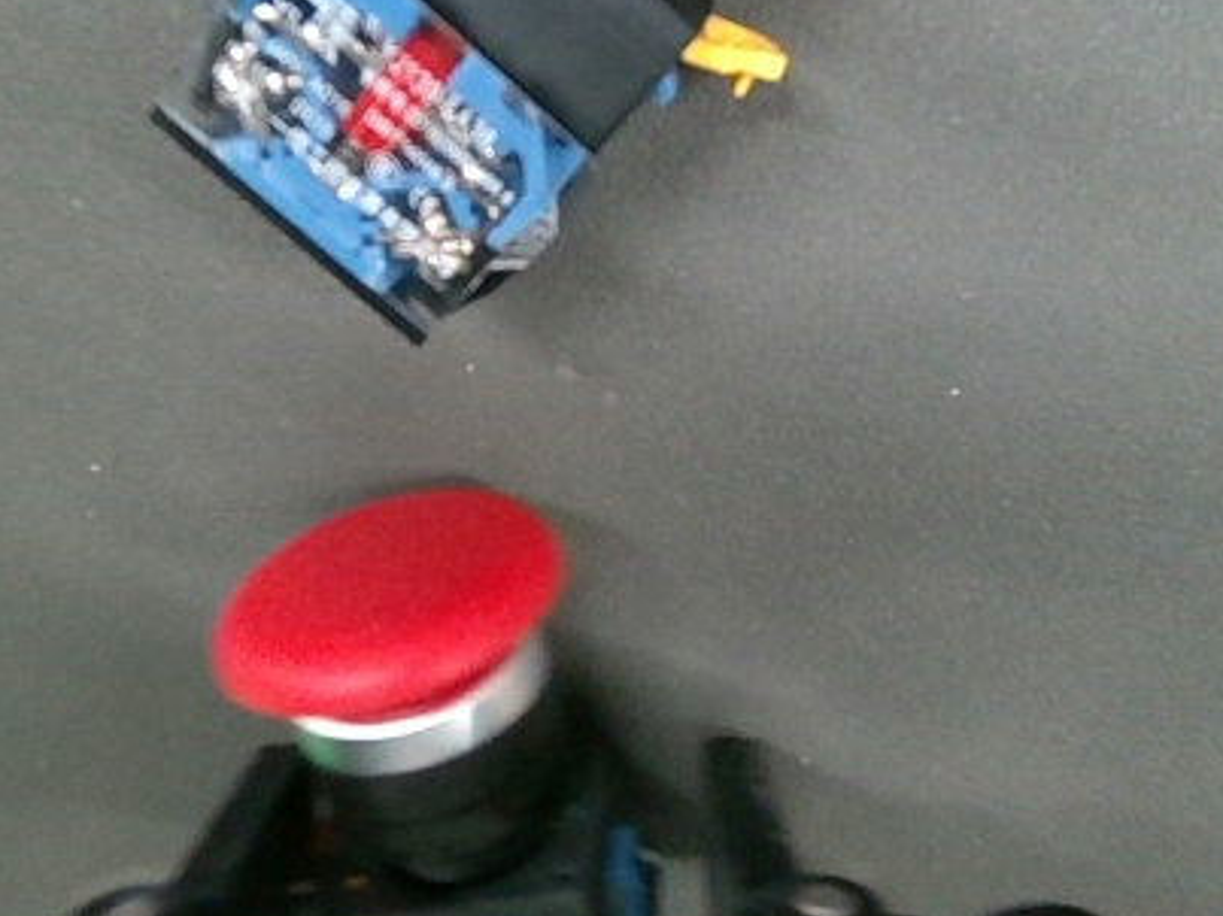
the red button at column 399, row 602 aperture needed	4 centimetres.
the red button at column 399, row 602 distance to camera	13 centimetres.
